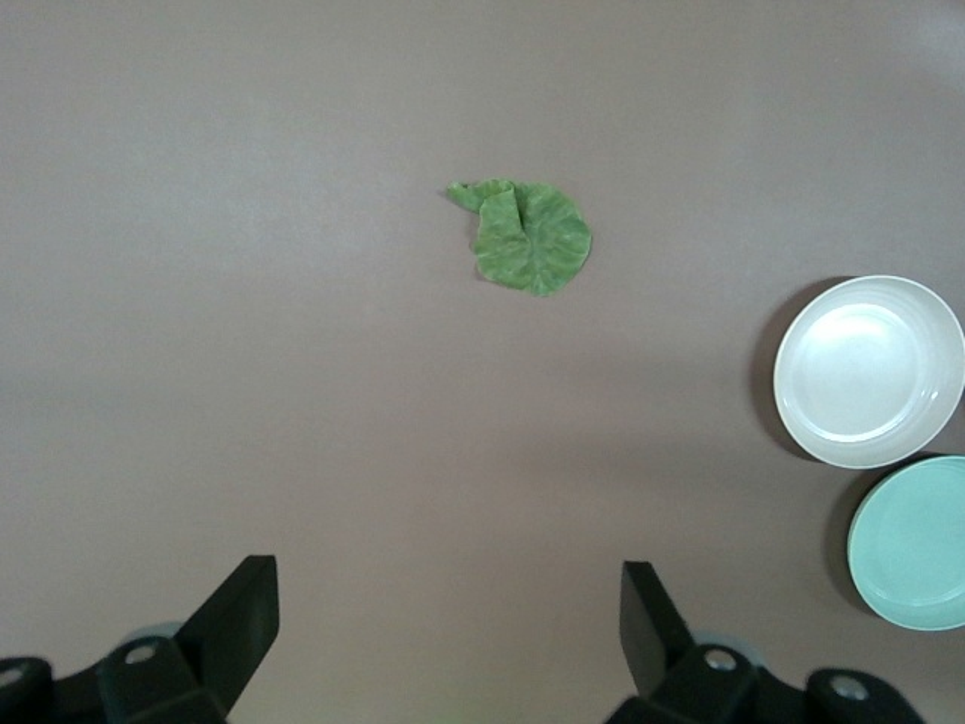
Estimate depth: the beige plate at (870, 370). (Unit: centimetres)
Roughly 60.4 centimetres
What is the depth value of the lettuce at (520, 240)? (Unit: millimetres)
Roughly 573 millimetres
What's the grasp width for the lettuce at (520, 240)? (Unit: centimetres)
Roughly 11.5 centimetres
